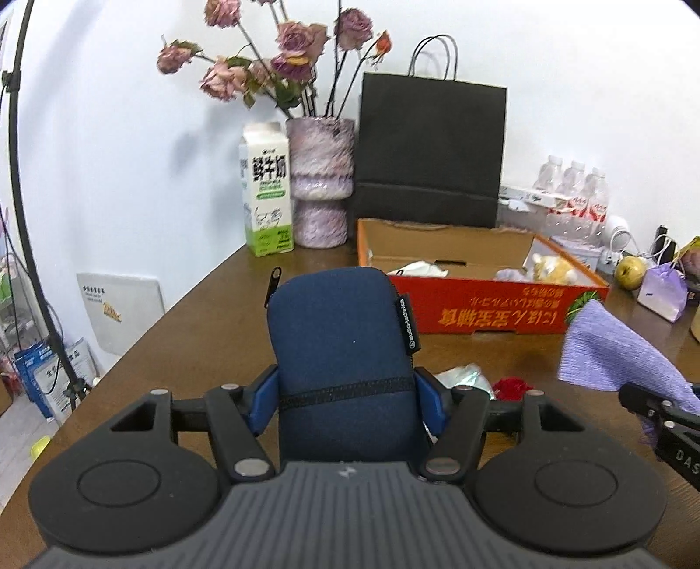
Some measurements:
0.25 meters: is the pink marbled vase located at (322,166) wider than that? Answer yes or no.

No.

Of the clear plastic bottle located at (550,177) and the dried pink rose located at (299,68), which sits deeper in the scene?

The clear plastic bottle.

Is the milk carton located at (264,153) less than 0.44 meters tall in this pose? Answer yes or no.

Yes.

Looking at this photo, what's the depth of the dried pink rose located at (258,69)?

0.481 meters.

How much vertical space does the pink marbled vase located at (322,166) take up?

0.231 meters.

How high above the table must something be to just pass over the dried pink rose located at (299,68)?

0.332 meters.

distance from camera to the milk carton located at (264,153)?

0.496 meters.

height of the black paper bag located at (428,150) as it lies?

0.312 meters.

